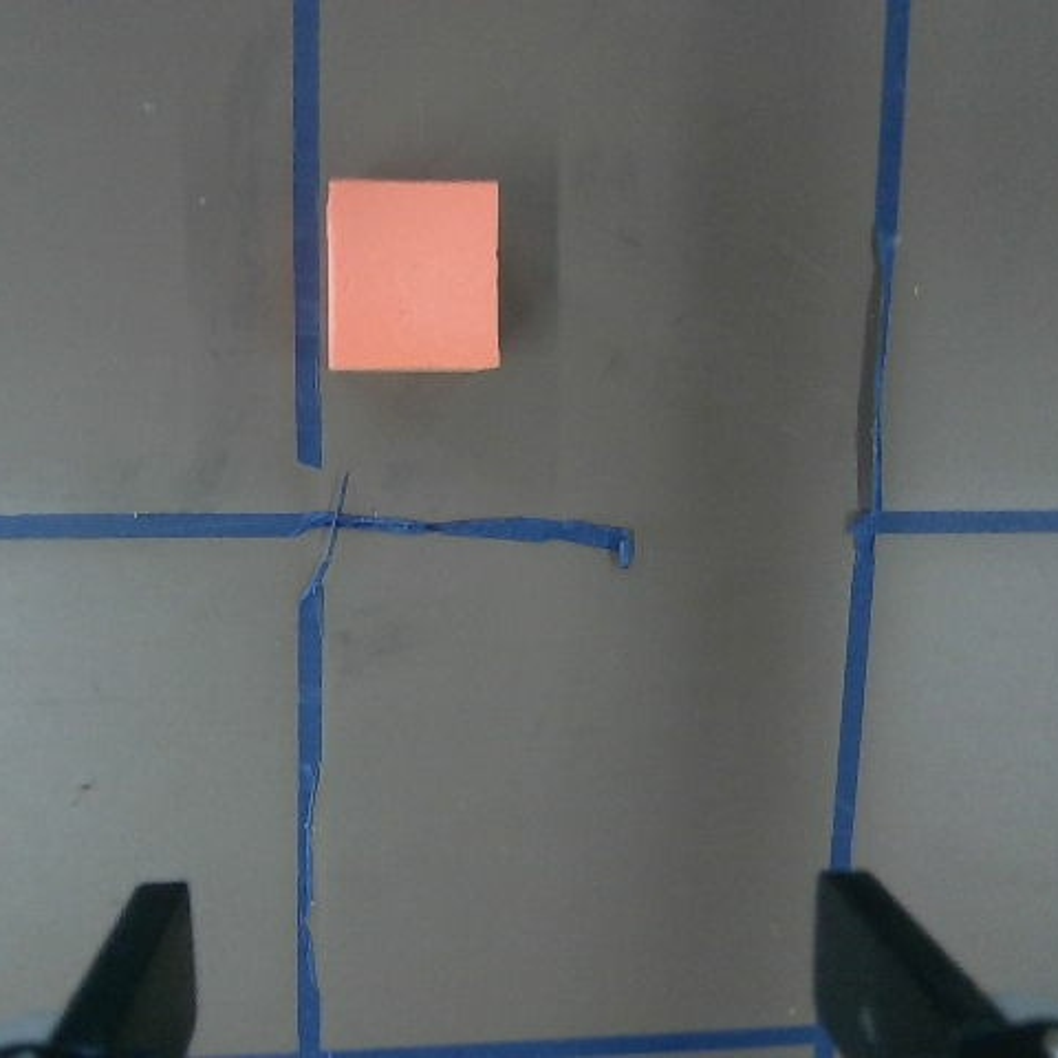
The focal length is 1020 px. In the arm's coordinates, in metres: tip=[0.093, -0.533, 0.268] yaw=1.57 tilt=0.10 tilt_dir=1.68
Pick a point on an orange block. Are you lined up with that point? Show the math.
Orange block: pixel (413, 243)
Where the gripper would land: (394, 615)
Gap right in the image: about 0.006 m
Gap up in the image: about 0.137 m
Image right, in the arm's axes = (cos(yaw), sin(yaw)) = (cos(1.57), sin(1.57)) = (0.001, 1.000)
Image up, in the arm's axes = (-sin(yaw), cos(yaw)) = (-1.000, 0.001)
Move = gap right * image right + gap up * image up = 0.006 * (0.001, 1.000) + 0.137 * (-1.000, 0.001) = (-0.137, 0.006) m
New position = tip + move = (0.093, -0.533) + (-0.137, 0.006) = (-0.044, -0.527) m
Distance to move = sqrt((-0.137)^2 + 0.006^2) = 0.137 m
Lined up (within 0.02 m)? 0.137 >= 0.02, so no
